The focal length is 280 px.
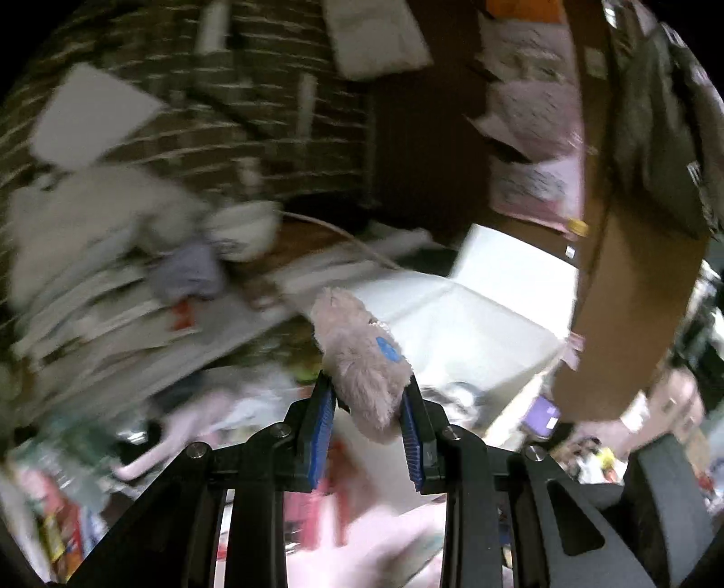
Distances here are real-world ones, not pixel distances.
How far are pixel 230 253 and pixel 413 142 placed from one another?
0.525 m

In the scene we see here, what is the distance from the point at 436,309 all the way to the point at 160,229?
415 millimetres

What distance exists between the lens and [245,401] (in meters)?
0.325

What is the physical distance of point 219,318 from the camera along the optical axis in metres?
0.330

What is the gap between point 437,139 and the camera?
0.544m

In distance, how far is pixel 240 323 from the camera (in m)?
0.326

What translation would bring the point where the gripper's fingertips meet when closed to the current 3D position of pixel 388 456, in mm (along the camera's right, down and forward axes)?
(20, 74, 53)

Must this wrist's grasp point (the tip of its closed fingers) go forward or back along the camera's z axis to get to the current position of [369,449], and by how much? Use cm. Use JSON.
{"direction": "forward", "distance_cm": 6.8}

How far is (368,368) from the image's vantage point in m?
0.106

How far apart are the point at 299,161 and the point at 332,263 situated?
40.8cm

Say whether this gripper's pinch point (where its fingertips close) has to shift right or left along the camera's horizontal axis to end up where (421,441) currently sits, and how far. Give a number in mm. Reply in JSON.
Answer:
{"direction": "right", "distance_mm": 17}

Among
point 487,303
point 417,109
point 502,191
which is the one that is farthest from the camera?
point 417,109

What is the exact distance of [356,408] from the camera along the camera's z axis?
102 mm

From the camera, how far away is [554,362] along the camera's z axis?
0.207 meters

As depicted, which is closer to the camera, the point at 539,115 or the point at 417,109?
the point at 539,115

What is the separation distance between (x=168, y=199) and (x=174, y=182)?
44 millimetres

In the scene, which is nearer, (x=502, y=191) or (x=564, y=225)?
(x=564, y=225)

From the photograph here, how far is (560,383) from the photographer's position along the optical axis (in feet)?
1.784

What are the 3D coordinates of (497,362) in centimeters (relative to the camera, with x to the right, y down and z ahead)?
(16.4, 6.6, 30.3)

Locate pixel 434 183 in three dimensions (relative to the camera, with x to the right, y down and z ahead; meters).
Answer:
(0.172, -0.298, 0.600)

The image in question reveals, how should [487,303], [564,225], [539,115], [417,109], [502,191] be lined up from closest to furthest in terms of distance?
[487,303] < [539,115] < [564,225] < [502,191] < [417,109]

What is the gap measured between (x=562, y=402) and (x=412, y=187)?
2.272ft

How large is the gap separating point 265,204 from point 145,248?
0.684ft

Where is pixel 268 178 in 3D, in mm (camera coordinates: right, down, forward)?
(-225, -312, 590)

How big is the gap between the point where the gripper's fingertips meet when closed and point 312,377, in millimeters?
256

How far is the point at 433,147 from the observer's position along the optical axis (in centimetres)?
56.0

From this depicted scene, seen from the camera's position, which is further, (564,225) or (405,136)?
(405,136)
